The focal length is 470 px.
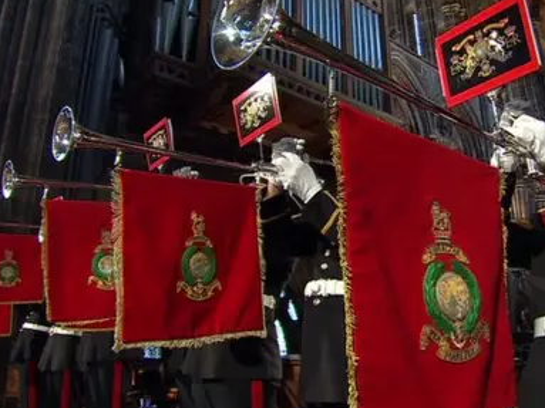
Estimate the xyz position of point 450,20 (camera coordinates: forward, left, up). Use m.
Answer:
(11.72, -4.59, 4.73)

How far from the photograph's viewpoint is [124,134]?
252 inches

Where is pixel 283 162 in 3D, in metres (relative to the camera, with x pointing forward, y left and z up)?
(2.00, -0.05, 0.18)

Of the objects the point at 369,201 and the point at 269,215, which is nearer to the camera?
the point at 369,201

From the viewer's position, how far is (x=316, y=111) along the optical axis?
5269 millimetres

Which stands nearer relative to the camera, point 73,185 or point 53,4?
point 73,185

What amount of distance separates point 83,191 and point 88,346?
291cm

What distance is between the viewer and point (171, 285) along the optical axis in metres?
2.57

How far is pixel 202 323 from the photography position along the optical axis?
256 cm

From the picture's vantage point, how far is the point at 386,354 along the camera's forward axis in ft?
3.62

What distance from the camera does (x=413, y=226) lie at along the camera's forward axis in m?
1.27

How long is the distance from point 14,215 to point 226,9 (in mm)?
4305

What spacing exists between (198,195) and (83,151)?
4.18 metres

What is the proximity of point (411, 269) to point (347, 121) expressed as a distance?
16.9 inches

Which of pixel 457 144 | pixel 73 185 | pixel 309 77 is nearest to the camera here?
pixel 73 185

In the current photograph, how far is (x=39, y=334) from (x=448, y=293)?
438cm

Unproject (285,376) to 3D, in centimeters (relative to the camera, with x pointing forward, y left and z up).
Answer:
(361, -10, -131)

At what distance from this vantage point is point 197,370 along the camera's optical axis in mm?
2570

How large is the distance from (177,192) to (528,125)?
198cm

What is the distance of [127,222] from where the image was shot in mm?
2588

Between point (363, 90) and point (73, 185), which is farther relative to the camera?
point (363, 90)

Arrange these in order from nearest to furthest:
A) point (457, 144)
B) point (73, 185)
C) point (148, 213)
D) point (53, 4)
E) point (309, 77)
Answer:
point (148, 213) → point (73, 185) → point (309, 77) → point (53, 4) → point (457, 144)

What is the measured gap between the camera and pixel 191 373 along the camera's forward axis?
2589 millimetres
